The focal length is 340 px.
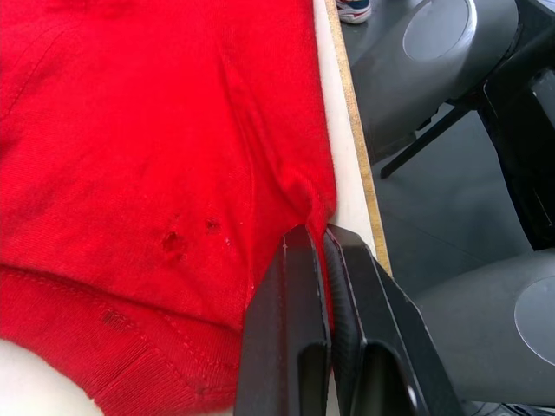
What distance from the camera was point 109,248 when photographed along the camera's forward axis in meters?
0.10

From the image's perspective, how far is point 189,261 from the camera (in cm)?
9.9

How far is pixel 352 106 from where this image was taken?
0.411 feet

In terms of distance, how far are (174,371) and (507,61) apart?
1.098 feet

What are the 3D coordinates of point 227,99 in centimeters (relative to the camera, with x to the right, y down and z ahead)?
(-1.8, -4.0, 12.5)

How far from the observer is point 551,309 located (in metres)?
0.23

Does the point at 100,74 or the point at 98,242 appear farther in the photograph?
the point at 100,74

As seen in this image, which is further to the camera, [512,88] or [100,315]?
[512,88]

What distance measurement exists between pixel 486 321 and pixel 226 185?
254 mm

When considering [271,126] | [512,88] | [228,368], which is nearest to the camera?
[228,368]

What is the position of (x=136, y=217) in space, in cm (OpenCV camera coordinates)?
(-4.3, 0.3, 10.5)

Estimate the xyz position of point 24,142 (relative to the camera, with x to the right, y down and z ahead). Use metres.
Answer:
(-0.089, -0.023, 0.119)

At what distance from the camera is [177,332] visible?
0.292 ft

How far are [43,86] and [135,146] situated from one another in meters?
0.05

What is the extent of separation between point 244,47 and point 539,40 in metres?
0.26

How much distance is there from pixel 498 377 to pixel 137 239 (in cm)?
28.0

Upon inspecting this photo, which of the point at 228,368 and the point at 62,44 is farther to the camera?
the point at 62,44

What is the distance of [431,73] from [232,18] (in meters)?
0.23

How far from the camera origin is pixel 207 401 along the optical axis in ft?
0.26

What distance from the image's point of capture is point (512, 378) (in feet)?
0.80

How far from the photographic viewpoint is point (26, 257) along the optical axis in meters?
0.10

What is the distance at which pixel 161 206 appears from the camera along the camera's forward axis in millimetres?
107

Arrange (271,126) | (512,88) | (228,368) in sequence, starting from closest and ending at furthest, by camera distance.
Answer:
1. (228,368)
2. (271,126)
3. (512,88)
